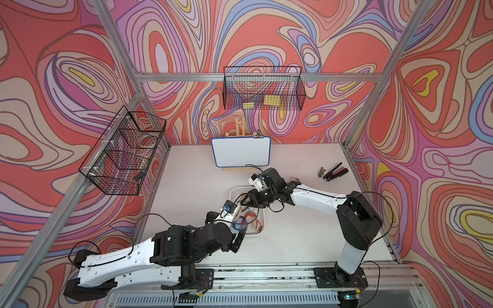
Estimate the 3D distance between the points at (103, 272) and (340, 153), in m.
1.23
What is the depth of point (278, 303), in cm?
70.8
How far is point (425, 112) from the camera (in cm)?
70.5
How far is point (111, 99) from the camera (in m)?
0.77
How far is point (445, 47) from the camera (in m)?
0.63
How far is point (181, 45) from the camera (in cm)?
82.6
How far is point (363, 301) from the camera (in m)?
0.71
